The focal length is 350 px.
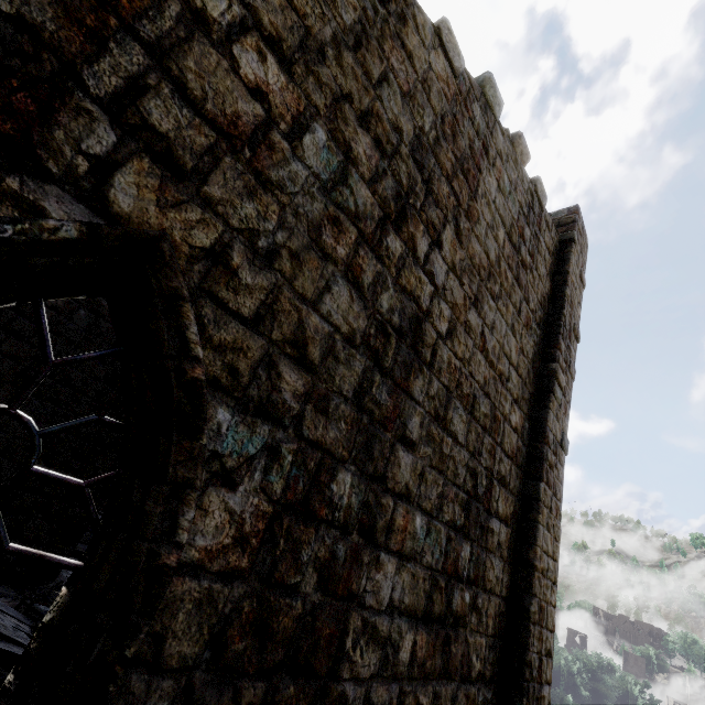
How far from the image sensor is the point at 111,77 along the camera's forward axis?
1.85 metres

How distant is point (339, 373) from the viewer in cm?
300

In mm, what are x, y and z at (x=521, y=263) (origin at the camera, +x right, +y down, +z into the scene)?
(3110, -1631, 6484)

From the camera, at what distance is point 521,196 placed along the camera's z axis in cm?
664

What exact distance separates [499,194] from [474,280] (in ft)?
6.39

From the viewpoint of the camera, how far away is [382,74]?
3.63 meters

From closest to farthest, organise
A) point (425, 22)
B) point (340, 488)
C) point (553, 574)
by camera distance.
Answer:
point (340, 488) → point (425, 22) → point (553, 574)

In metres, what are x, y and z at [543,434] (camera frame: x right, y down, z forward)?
(3.37, 1.45, 6.22)

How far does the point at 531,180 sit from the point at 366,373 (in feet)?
22.0

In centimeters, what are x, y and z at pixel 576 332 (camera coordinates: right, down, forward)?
(503, -46, 791)

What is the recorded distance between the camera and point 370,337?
3.33 metres

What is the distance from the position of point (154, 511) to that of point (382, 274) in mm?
2675

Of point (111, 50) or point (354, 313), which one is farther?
point (354, 313)

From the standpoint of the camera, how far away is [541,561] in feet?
17.9

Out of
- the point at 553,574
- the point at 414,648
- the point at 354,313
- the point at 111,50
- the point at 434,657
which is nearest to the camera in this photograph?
the point at 111,50

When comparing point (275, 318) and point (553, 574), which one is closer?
point (275, 318)

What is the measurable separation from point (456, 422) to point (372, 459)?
164 centimetres

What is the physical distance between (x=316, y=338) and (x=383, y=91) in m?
2.77

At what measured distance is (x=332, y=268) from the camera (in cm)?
300

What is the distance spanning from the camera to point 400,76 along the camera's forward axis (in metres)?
3.87

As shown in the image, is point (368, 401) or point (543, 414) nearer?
point (368, 401)

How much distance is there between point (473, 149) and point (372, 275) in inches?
130

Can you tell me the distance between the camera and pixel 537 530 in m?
5.50
